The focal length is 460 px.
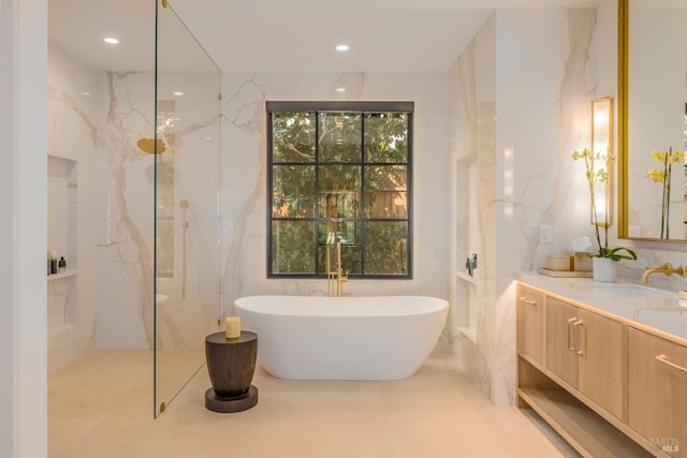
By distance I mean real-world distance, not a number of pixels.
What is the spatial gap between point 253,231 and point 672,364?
357cm

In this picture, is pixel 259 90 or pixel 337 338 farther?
pixel 259 90

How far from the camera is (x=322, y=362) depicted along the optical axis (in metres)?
3.53

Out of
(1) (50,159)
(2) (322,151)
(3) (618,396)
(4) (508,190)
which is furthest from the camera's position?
(2) (322,151)

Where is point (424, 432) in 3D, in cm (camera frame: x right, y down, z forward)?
(48, 121, 274)

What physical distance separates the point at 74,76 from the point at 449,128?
3.45 meters

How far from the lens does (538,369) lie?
3043 mm

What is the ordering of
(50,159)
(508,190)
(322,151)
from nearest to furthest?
1. (508,190)
2. (50,159)
3. (322,151)

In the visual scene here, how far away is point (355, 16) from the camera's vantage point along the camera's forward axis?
3293mm

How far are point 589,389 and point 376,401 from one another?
1.45 metres

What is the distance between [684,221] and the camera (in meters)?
2.36

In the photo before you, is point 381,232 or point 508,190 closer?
point 508,190

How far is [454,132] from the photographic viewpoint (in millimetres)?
4266

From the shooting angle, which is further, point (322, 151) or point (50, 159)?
point (322, 151)

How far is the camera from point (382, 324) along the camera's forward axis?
3420 mm

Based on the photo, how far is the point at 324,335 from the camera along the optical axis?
11.3ft

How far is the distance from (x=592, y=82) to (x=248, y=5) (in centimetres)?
242

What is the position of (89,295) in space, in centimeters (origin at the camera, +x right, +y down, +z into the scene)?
(-237, 62, 430)

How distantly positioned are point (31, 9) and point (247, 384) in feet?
7.95

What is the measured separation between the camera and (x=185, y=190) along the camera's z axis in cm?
343

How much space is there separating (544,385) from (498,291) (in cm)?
70

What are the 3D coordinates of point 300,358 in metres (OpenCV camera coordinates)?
(-0.33, 1.00, 3.54)

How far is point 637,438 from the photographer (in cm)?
184
